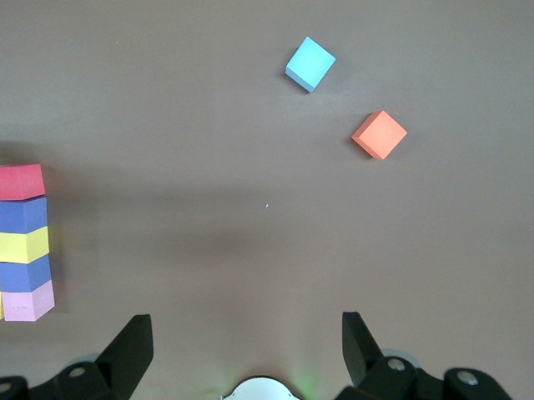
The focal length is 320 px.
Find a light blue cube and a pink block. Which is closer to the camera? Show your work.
Light blue cube: pixel (312, 62), depth: about 53.8 cm
Pink block: pixel (21, 306), depth: about 61.5 cm
Depths: 53.8 < 61.5
Closer to the camera: light blue cube
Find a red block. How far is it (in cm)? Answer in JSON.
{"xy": [21, 181], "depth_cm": 58.5}
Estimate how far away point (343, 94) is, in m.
0.600
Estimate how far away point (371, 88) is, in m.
0.596
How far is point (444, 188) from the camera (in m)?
0.628
